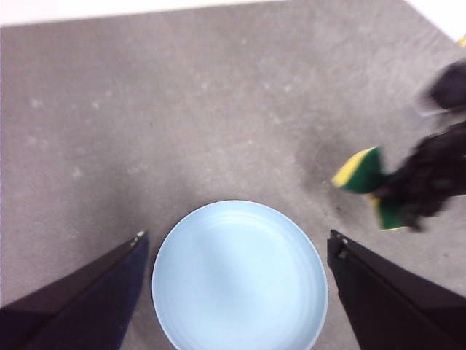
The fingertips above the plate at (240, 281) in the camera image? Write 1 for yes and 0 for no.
1
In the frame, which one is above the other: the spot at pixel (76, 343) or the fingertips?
the fingertips
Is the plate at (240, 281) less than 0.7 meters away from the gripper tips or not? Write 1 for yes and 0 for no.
1
